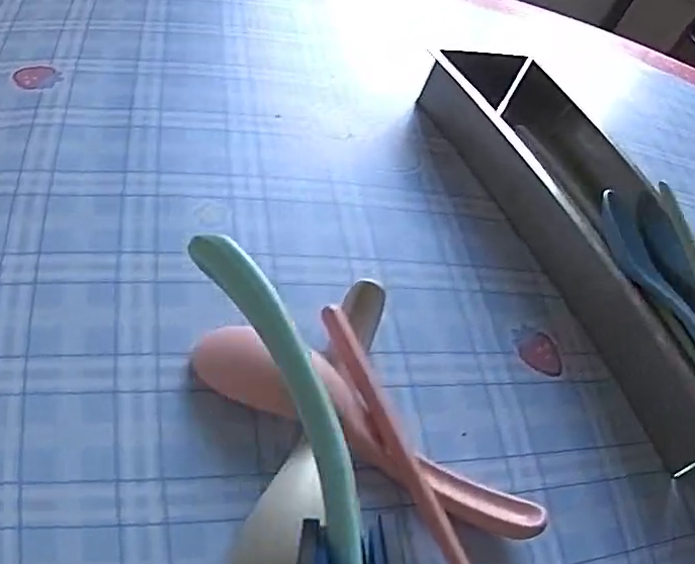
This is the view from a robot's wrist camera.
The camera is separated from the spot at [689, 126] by 548 millimetres.
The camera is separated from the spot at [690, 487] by 272 millimetres.
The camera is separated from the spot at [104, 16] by 369 millimetres.
